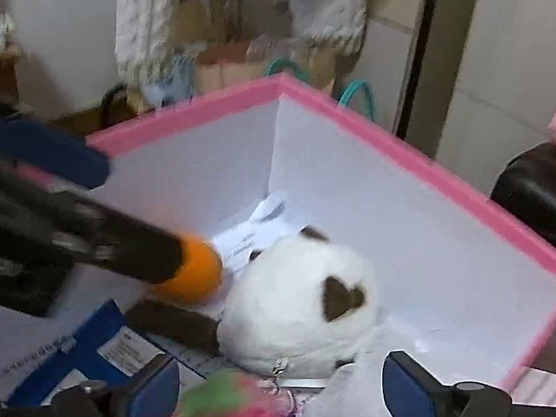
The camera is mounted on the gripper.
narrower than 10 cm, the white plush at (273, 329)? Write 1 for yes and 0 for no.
1
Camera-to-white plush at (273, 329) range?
23.3 cm
